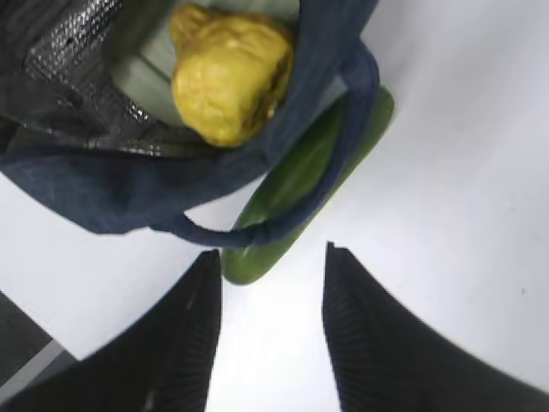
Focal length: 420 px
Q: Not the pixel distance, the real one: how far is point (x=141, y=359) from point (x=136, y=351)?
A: 3 millimeters
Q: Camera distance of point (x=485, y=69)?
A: 299 millimeters
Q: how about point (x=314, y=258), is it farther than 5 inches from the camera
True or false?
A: True
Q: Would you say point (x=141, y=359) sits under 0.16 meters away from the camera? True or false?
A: True
